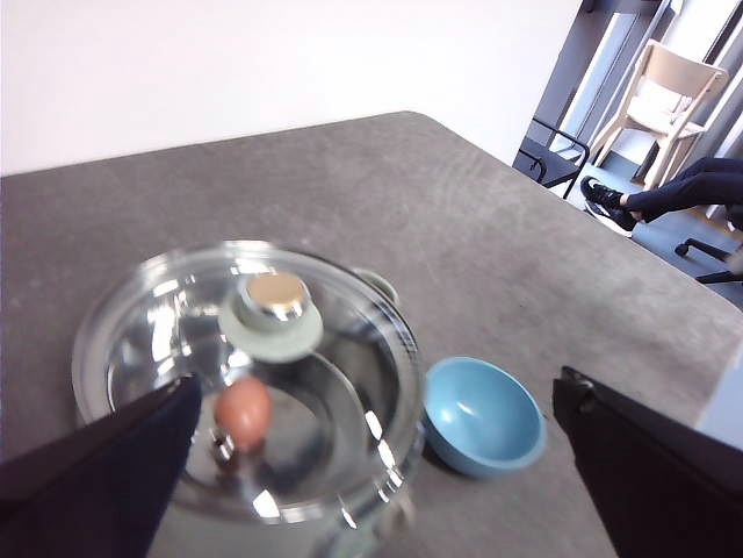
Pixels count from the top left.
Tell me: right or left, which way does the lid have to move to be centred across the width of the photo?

right

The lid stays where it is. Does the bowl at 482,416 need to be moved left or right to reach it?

left

